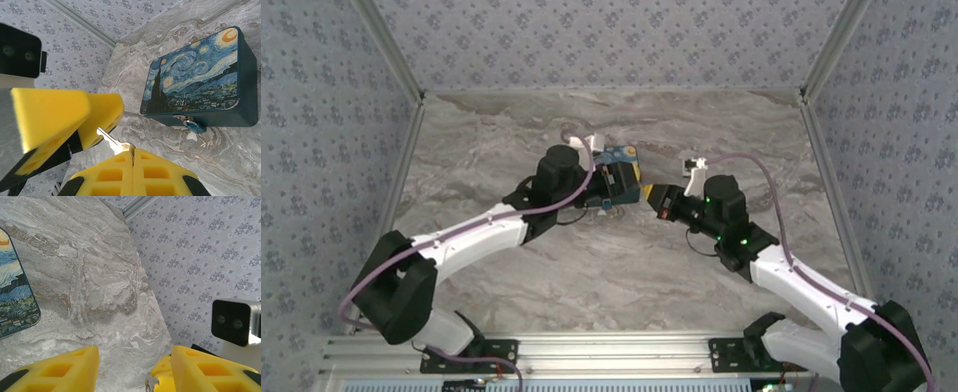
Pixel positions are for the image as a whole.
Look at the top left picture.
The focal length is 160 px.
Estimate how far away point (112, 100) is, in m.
0.137
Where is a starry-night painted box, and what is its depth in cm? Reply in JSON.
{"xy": [195, 78], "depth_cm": 23.9}
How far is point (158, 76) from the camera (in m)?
0.314
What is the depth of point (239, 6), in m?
0.324
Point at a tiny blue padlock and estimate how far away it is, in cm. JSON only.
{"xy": [192, 126], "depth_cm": 26.6}
